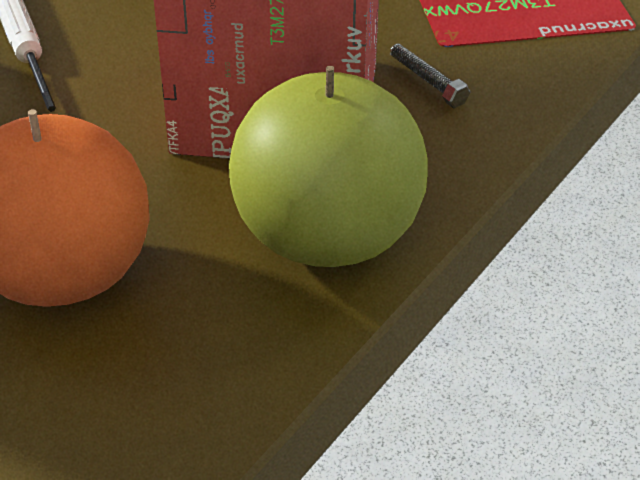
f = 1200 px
Which one's further back, the spot at (0,117) or the spot at (346,137)?
the spot at (0,117)
Please estimate how far the spot at (394,81) lies from the bolt located at (433,77). (in cm)
roughly 1.7 cm
Is the bolt located at (433,77) further back in the scene than the spot at (10,163)?
yep
Can you tell how far the spot at (292,458) is from the camera? (in cm)
roughly 35.9 cm
